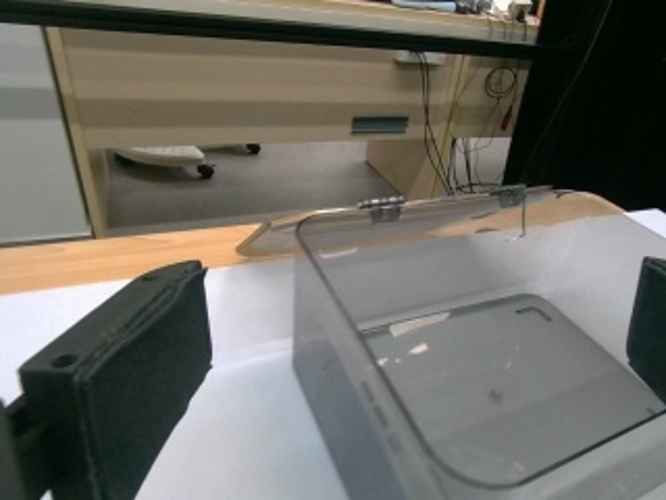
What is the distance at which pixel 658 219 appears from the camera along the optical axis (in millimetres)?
529

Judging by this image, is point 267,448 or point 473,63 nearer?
point 267,448

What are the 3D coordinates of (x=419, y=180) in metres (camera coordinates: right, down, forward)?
(0.345, -0.276, 1.767)

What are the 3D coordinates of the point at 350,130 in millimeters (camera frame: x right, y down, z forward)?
(62, -395, 1489)

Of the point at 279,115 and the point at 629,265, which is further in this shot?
the point at 279,115

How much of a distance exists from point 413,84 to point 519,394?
1.341 metres

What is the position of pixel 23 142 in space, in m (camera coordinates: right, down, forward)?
(-0.749, -0.262, 1.161)

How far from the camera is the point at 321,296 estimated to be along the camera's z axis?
211 mm

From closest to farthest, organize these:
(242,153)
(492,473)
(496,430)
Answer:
(492,473) < (496,430) < (242,153)

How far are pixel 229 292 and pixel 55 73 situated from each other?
3.490 feet

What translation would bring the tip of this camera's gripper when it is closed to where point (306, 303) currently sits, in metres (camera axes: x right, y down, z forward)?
(-0.032, 0.020, 0.126)

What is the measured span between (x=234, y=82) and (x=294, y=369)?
1.160 m

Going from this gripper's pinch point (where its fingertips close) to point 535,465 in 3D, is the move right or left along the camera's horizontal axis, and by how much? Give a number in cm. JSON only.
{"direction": "right", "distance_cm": 9.3}

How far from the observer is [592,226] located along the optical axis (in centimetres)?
32.0

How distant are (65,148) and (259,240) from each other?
1.100m

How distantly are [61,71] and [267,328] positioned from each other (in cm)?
111.2

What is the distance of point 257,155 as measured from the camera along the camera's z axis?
2.122m

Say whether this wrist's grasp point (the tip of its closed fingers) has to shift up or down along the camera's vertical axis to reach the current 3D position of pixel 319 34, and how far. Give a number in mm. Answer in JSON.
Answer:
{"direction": "up", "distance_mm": 473}

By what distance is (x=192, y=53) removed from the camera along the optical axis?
1.202 metres

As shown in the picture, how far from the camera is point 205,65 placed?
123.0 cm

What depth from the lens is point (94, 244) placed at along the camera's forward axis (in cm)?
41.7

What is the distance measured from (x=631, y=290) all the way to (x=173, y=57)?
47.58 inches

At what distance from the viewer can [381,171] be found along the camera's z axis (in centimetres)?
205.0

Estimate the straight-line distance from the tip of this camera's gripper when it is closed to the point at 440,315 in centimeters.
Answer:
24.0

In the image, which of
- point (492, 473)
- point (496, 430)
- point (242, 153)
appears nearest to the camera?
point (492, 473)

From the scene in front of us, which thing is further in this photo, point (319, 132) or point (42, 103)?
point (319, 132)

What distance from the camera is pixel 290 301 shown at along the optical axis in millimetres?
343
